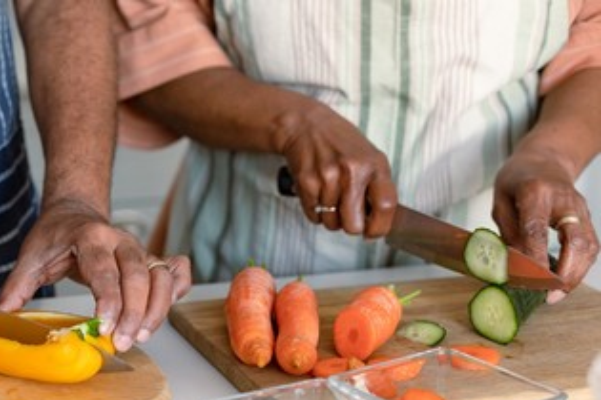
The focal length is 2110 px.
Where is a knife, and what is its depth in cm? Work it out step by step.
Location: (445, 244)
Endpoints: (277, 180), (563, 286)
Span in the image = sqrt((563 - 277)**2 + (286 - 180)**2) = 305 px
Actual span ~ 26.7 cm
Depth = focal length * actual span / span in the image = 2110 * 26.7 / 305 = 184.7 cm
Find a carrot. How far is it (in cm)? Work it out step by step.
Location: (250, 315)
Endpoints: (248, 265), (252, 364)
Span in the image = sqrt((252 - 248)**2 + (364 - 265)**2) = 99 px
Actual span ~ 7.9 cm
Depth = focal length * actual span / span in the image = 2110 * 7.9 / 99 = 168.4 cm
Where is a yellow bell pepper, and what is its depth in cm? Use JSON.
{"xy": [33, 357], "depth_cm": 156.5}
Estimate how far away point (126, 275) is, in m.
1.691
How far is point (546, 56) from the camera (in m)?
2.035
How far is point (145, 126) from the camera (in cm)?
220.1
